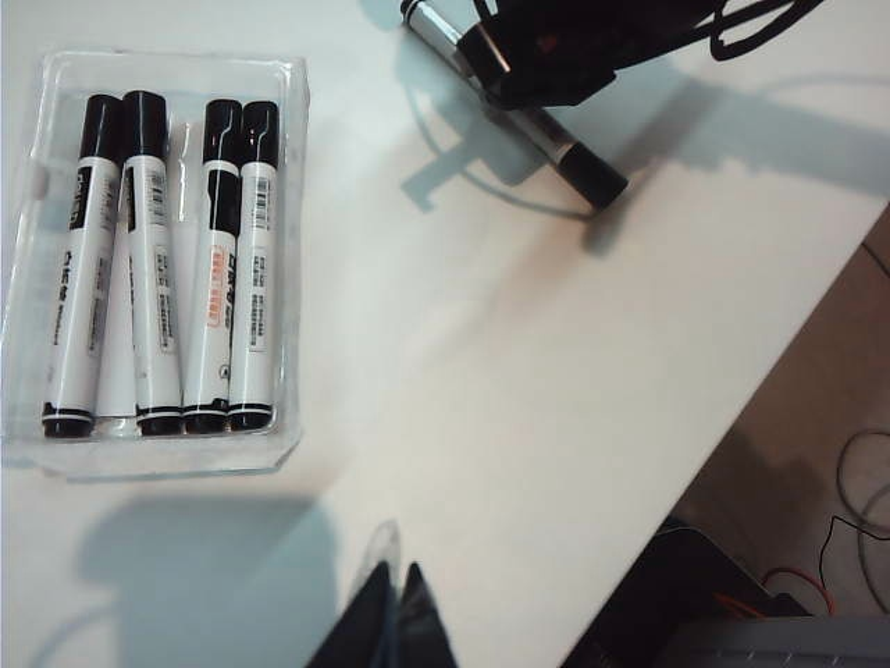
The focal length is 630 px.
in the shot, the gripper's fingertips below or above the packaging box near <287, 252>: below
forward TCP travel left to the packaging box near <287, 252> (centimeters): 17.6
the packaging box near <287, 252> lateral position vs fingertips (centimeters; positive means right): -6.1
